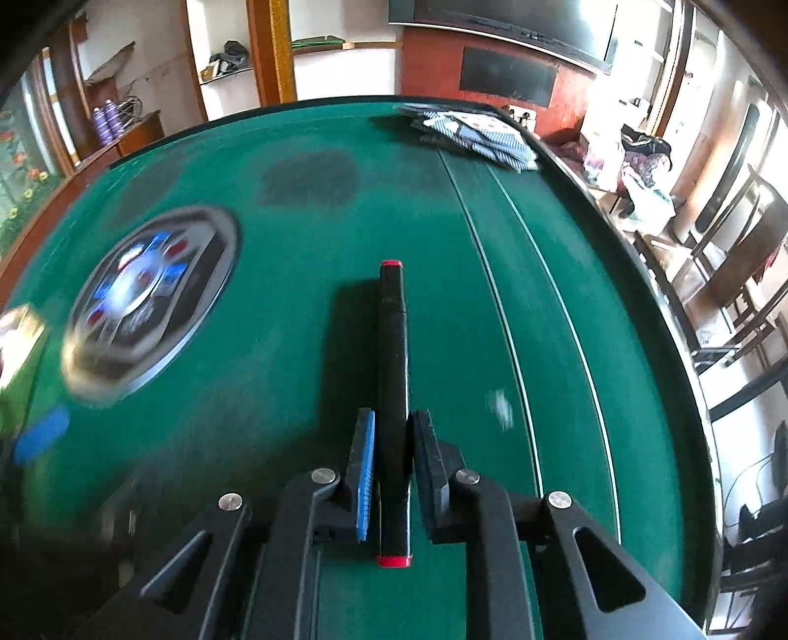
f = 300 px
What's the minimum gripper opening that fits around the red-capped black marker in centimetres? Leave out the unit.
1.2

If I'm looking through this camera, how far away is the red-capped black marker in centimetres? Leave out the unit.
10.7

